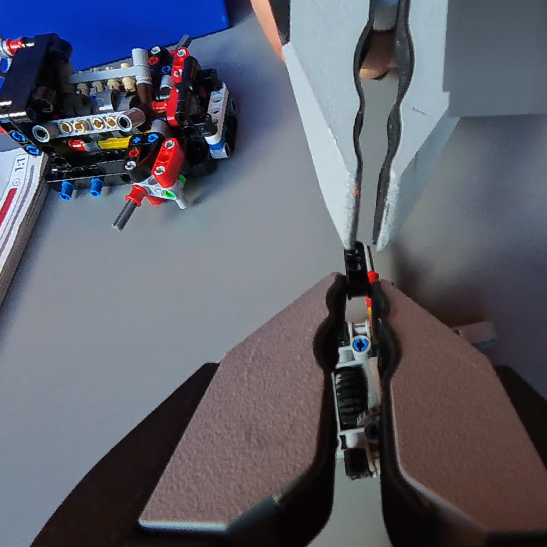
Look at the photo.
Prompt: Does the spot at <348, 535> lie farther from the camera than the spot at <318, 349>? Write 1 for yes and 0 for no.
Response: 1

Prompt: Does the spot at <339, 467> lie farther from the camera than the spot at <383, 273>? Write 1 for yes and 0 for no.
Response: 0

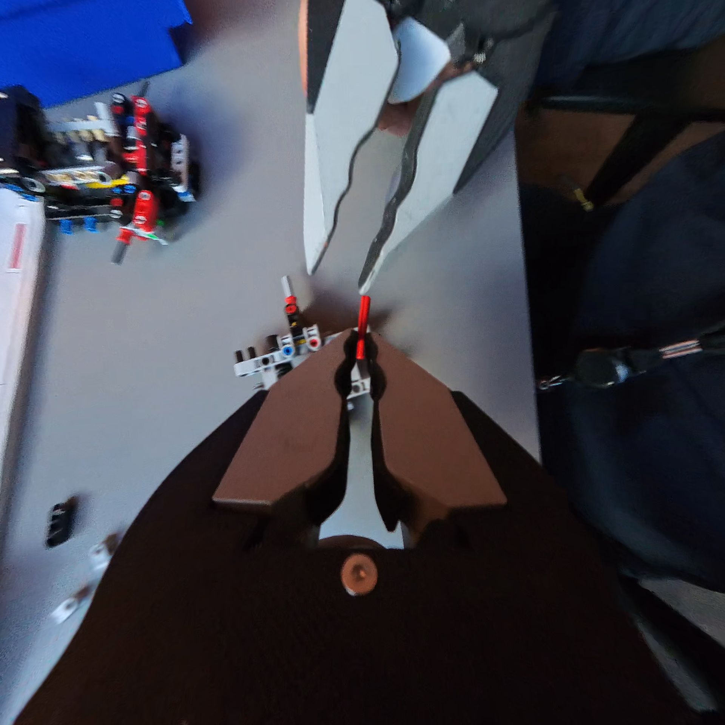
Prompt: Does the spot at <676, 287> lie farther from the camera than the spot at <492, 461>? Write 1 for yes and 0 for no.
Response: 1

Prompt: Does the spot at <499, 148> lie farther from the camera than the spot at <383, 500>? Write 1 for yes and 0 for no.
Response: 1

